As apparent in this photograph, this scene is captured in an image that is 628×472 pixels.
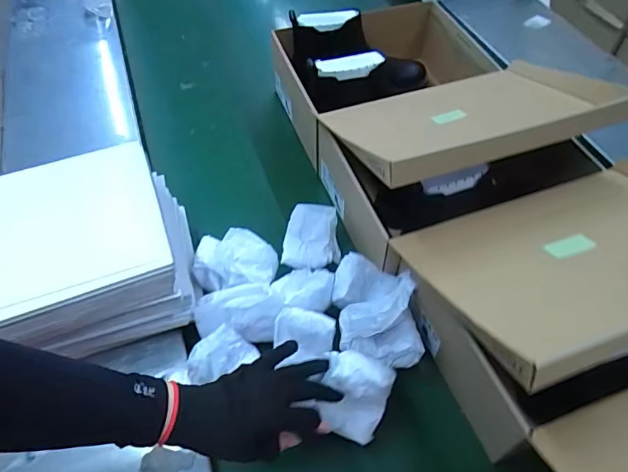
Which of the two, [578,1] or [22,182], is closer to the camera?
[22,182]

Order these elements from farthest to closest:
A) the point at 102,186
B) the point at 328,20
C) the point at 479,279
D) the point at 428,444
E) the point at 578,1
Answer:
1. the point at 578,1
2. the point at 328,20
3. the point at 102,186
4. the point at 428,444
5. the point at 479,279

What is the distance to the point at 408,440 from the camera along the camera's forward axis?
58.9 centimetres

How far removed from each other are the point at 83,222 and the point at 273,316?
0.343m

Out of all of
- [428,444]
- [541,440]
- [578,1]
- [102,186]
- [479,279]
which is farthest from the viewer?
[578,1]

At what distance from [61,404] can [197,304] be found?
22.7 centimetres

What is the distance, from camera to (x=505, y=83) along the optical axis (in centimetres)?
75.7

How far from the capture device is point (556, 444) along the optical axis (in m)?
0.443

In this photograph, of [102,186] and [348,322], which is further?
[102,186]

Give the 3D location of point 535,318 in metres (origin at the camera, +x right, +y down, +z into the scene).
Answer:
(0.225, 0.083, 0.476)

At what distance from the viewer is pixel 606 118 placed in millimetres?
575

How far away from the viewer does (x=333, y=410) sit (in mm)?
524

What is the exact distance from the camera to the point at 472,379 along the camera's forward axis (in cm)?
57.6

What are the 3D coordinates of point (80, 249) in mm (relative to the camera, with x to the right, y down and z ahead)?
(-368, 21, 740)

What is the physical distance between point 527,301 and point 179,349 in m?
0.425

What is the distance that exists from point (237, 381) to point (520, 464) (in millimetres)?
332

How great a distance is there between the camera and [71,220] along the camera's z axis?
2.315 ft

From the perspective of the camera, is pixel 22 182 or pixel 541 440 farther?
pixel 22 182

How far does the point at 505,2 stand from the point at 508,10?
0.078 feet

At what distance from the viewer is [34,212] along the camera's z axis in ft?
2.211

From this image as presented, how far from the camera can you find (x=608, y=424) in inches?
18.00

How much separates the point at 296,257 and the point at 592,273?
0.363 meters

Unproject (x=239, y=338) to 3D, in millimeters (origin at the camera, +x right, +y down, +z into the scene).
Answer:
(-92, 127, 581)
